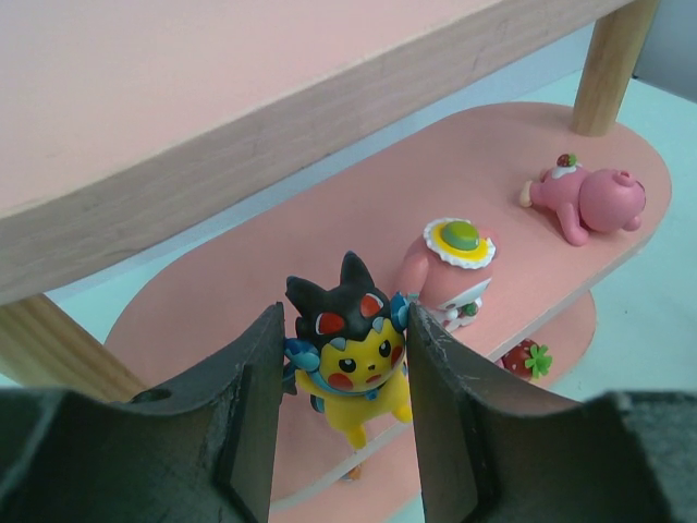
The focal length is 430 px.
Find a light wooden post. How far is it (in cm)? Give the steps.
Position in the image: (621, 32)
Endpoints: (587, 55), (631, 72)
Span in the image = sqrt((631 - 587)**2 + (72 - 55)**2) = 47 px
Real span ~ 3.0 cm
Depth = focal length * real span / span in the image = 430 * 3.0 / 47 = 27.4 cm
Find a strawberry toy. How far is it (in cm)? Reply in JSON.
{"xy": [528, 362], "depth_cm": 32.2}
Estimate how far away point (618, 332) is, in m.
0.413
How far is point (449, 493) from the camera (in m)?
0.082
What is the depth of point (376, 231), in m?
0.279
